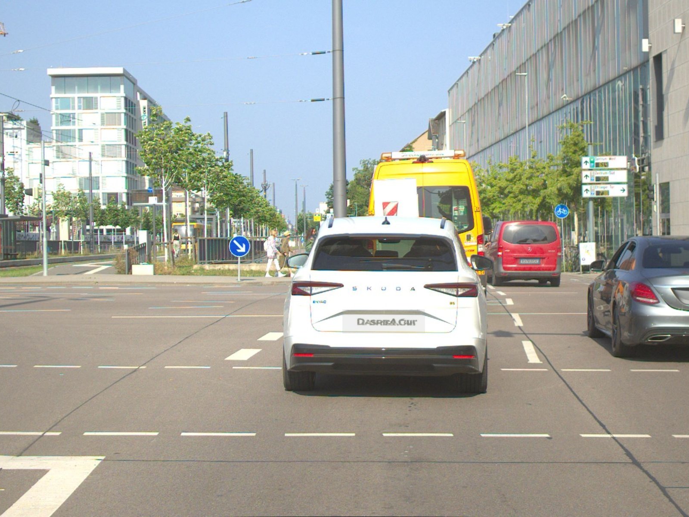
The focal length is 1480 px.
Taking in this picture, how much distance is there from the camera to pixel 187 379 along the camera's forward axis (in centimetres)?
1451

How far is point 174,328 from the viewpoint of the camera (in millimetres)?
21887

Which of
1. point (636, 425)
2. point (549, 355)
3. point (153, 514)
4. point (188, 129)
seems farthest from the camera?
point (188, 129)

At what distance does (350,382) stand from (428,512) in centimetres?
438

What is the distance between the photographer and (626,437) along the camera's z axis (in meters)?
10.9

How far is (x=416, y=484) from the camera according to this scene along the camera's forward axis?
8.77m

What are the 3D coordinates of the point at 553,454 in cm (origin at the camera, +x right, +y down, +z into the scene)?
(140, 131, 992)

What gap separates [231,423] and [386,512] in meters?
3.54

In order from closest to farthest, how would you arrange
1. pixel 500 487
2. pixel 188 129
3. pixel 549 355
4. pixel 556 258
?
pixel 500 487
pixel 549 355
pixel 556 258
pixel 188 129

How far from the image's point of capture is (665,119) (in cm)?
6428

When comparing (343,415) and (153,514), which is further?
(343,415)

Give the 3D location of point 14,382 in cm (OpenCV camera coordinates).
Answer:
(-318, 118, 1419)

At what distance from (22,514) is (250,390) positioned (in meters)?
5.83

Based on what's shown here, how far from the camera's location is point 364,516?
312 inches

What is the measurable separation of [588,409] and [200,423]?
3.37 m

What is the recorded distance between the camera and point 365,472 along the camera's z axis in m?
9.17

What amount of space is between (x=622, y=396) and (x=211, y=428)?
14.1 ft

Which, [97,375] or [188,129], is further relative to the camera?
[188,129]

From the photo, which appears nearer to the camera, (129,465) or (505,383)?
(129,465)

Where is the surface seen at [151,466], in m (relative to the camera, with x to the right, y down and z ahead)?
(-1.24, 1.33, 9.50)

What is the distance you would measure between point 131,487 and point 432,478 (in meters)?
1.84

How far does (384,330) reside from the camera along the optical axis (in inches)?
475

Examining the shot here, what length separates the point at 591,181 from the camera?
63319 mm
